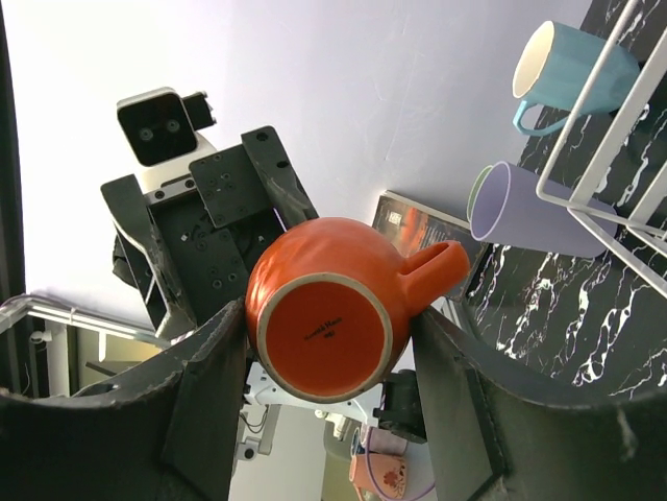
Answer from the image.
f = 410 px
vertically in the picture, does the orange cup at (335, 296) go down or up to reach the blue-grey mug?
up
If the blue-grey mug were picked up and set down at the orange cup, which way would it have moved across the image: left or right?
left
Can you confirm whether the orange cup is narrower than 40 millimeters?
no
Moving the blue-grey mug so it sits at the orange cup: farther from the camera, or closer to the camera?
closer
